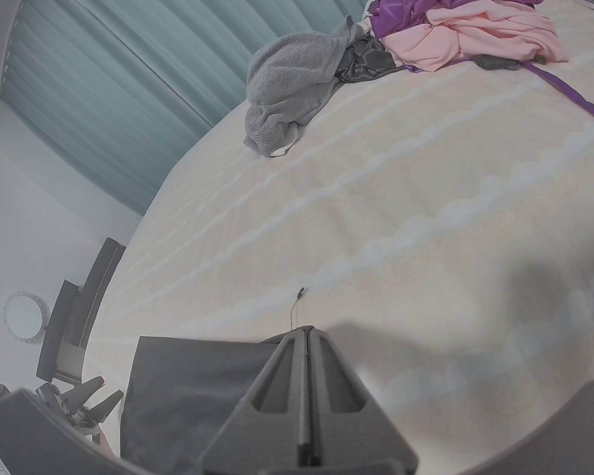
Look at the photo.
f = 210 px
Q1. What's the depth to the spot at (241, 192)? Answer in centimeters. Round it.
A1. 28 cm.

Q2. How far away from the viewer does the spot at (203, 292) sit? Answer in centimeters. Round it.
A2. 22 cm.

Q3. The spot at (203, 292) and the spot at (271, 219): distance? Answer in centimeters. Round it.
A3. 11 cm.

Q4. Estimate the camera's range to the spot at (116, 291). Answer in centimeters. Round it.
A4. 57 cm.

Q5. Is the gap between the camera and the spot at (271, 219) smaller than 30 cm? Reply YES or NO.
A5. YES.

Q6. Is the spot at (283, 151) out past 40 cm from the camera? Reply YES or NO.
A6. NO.

